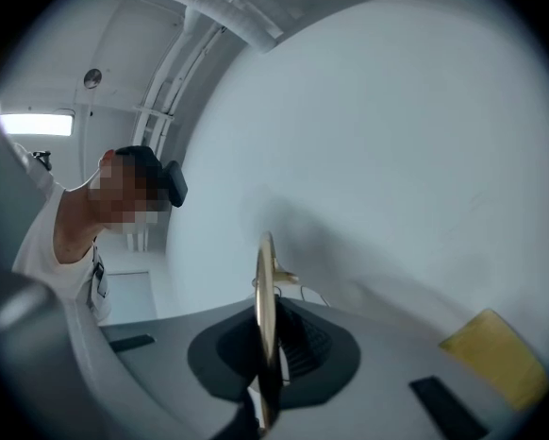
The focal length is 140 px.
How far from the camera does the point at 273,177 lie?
1.543 feet

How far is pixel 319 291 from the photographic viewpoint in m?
0.336

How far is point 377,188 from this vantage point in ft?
0.850

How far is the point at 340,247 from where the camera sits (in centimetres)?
31.1

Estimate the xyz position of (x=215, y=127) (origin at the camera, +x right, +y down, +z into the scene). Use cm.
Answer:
(-41.7, -64.8, 87.5)

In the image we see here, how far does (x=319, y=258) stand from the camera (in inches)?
13.58

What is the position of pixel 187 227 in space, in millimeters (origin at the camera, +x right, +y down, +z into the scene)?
(-745, 56, 1115)

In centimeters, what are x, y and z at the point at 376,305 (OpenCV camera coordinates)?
(22.4, 18.7, 24.0)

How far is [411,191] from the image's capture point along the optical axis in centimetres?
21.1

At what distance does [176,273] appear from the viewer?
4.719 feet

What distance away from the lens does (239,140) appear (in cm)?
64.0

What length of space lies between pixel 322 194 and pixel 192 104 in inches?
81.12

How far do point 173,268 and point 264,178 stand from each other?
190.5cm

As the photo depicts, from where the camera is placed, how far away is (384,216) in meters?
0.249

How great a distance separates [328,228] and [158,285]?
2627mm

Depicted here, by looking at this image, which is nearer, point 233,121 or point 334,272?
point 334,272

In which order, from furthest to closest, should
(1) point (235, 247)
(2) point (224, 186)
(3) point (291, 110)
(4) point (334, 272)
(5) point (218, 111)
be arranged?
(5) point (218, 111) → (2) point (224, 186) → (1) point (235, 247) → (3) point (291, 110) → (4) point (334, 272)

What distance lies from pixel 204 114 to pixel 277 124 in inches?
46.04

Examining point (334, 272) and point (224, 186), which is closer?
point (334, 272)

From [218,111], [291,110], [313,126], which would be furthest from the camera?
[218,111]

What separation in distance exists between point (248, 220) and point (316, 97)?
0.486 m

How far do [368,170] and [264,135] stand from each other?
41.1 centimetres
